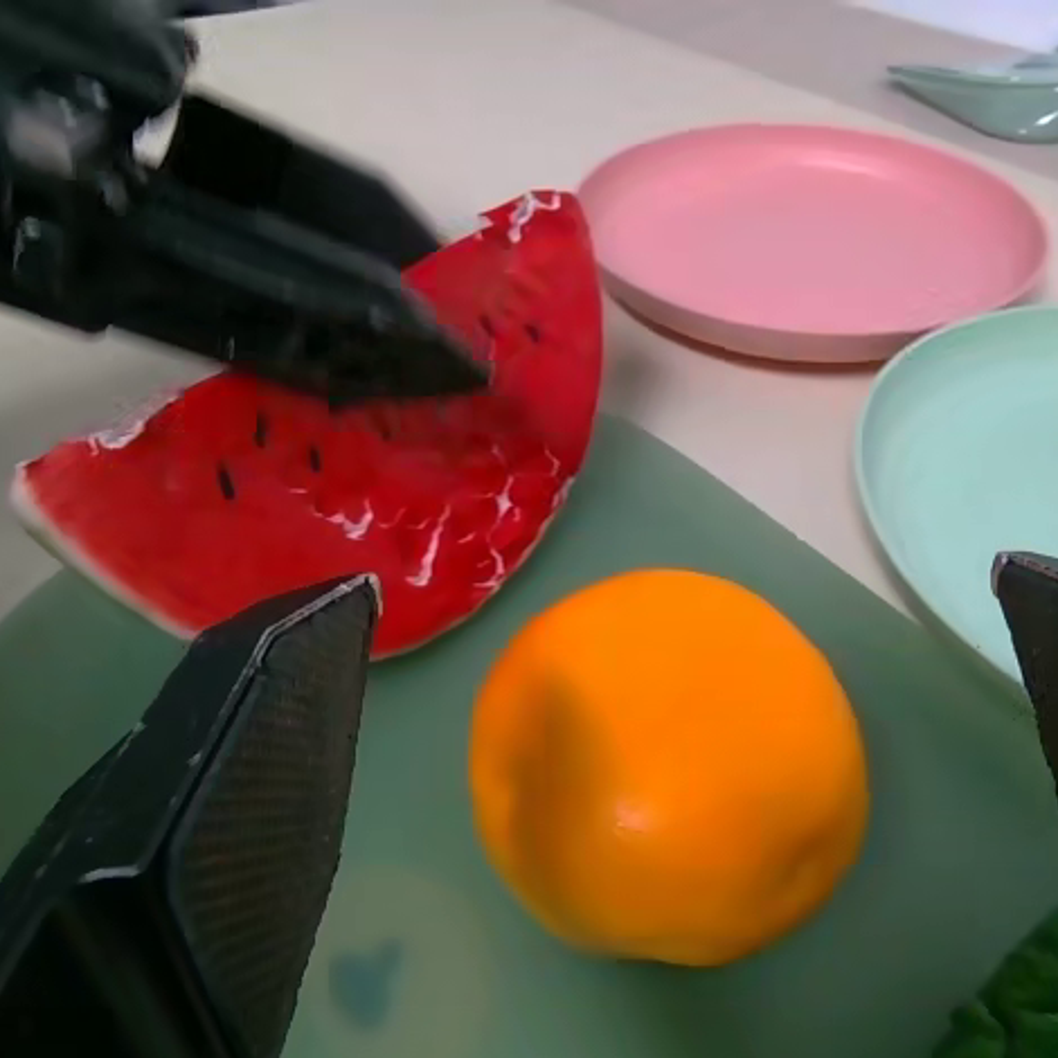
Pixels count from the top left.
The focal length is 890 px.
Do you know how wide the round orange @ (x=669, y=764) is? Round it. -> around 7 centimetres
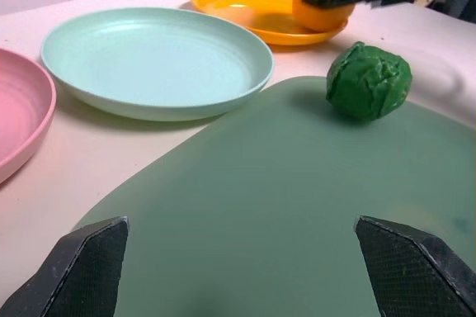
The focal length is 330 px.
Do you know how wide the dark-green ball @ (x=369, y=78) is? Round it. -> around 6 centimetres
